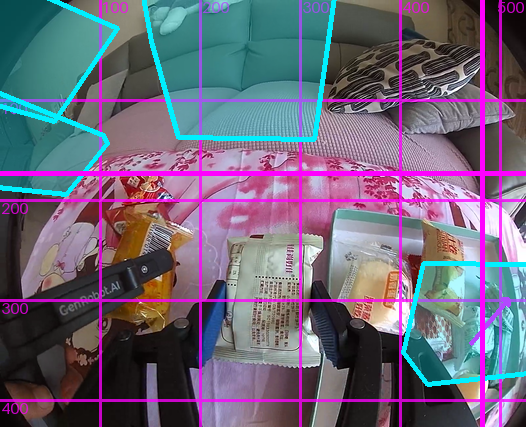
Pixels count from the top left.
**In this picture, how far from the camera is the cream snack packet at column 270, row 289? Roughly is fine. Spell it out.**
Four inches.

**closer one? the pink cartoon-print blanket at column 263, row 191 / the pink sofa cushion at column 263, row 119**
The pink cartoon-print blanket.

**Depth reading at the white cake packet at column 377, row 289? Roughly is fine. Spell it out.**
Five inches.

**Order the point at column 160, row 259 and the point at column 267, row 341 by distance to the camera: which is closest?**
The point at column 267, row 341.

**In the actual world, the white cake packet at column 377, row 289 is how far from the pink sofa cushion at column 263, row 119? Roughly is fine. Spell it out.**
Fifteen inches.

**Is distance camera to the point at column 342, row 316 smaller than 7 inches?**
Yes.

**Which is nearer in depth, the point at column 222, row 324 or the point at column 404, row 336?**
The point at column 404, row 336.

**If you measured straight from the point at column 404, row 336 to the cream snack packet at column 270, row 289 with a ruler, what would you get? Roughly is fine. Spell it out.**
Three inches.

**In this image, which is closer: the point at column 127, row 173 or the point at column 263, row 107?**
The point at column 127, row 173.

